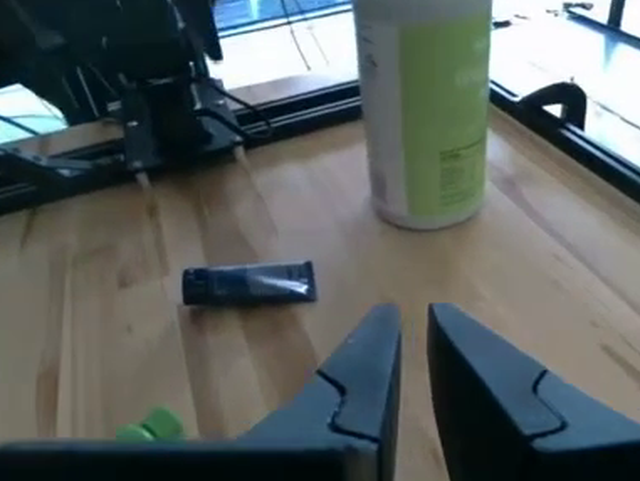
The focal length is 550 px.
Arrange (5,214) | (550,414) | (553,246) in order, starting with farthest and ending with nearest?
(5,214) → (553,246) → (550,414)

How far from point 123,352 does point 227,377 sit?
0.089m

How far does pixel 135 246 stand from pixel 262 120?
0.222 meters

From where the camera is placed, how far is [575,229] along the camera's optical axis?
1.472 ft

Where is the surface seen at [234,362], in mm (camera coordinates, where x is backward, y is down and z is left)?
(-394, 86, 60)

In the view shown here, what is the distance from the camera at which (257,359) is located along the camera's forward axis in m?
0.392

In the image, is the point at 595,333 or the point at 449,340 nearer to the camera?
the point at 449,340

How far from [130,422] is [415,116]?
29.2 cm

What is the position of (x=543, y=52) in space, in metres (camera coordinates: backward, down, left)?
(-2.734, -0.989, -1.179)

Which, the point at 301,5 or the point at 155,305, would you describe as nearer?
the point at 155,305

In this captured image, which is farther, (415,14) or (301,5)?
(301,5)

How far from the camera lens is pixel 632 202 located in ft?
1.526

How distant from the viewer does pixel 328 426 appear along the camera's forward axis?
60 millimetres

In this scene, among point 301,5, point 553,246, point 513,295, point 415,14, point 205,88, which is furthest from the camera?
point 301,5

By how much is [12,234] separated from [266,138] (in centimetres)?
27.5

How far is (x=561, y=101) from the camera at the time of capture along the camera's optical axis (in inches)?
22.83

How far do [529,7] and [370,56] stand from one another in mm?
3485

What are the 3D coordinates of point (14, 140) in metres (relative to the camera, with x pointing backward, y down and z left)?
(-0.690, -0.123, 0.371)

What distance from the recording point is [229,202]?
0.551 metres

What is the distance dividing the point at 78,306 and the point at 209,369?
0.143 meters

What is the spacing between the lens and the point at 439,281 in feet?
1.393

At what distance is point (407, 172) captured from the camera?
44.1 centimetres

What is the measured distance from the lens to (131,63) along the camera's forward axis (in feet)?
1.799
